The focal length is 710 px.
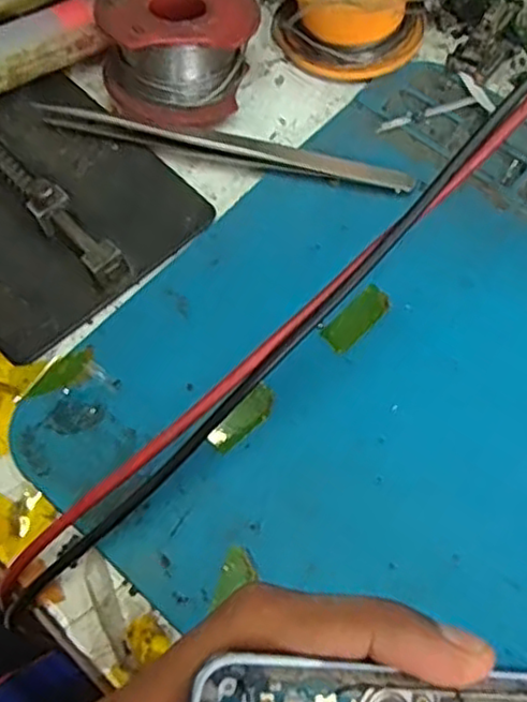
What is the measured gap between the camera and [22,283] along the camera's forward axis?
0.743 ft

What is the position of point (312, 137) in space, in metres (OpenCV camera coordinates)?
(0.017, -0.073, 0.247)

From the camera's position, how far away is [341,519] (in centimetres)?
18.9

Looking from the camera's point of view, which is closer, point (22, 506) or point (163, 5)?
point (22, 506)

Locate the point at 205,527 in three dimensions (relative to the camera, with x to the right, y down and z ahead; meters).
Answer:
(-0.015, 0.048, 0.190)

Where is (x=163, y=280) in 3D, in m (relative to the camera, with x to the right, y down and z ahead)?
(-0.031, -0.022, 0.223)

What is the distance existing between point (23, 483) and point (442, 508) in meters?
0.116

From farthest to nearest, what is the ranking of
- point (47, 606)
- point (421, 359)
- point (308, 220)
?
point (308, 220), point (421, 359), point (47, 606)

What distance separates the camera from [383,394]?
0.664 ft

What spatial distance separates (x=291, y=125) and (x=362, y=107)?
0.026m

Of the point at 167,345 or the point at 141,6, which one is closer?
the point at 167,345

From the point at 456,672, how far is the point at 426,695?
0.010 meters

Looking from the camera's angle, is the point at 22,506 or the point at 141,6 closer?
the point at 22,506

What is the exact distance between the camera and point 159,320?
0.713ft

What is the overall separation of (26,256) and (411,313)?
0.122 m

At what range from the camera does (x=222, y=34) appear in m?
0.229

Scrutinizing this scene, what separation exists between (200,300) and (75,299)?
0.125ft

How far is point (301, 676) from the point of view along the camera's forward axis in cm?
12.4

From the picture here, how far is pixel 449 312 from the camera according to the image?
0.213m

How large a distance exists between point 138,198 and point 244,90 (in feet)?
0.191

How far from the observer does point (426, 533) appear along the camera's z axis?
18.6 centimetres

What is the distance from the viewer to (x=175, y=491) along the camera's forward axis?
19.5 centimetres

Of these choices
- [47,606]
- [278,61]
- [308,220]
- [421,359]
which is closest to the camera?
[47,606]
